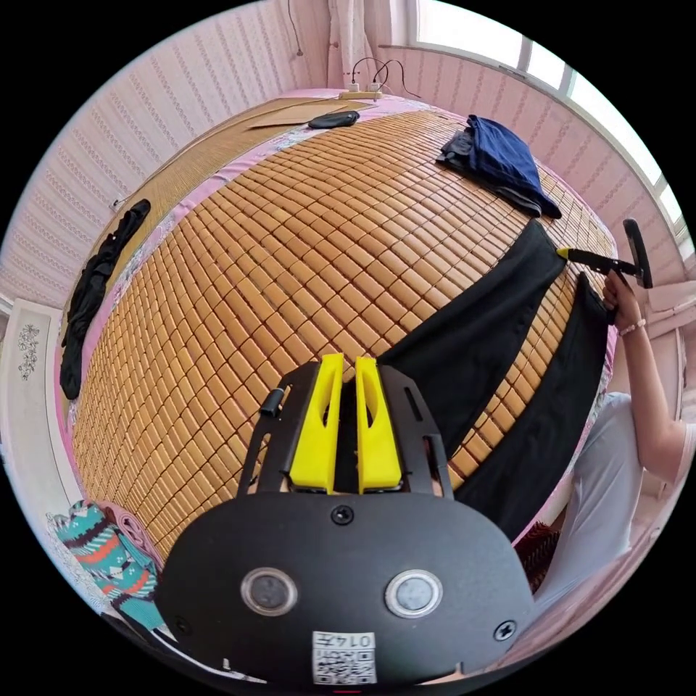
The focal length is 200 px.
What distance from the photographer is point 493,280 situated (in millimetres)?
260

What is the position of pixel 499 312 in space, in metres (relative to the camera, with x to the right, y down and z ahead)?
(0.219, -0.063, 0.250)

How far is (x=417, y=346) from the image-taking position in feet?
0.840

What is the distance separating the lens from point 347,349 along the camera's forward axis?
0.269m

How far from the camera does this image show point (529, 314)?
0.252 m

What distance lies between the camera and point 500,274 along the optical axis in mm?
261

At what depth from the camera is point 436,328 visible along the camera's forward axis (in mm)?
255

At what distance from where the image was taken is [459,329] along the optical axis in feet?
0.823

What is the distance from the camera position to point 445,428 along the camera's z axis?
0.232 m

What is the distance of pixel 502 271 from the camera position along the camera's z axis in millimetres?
262
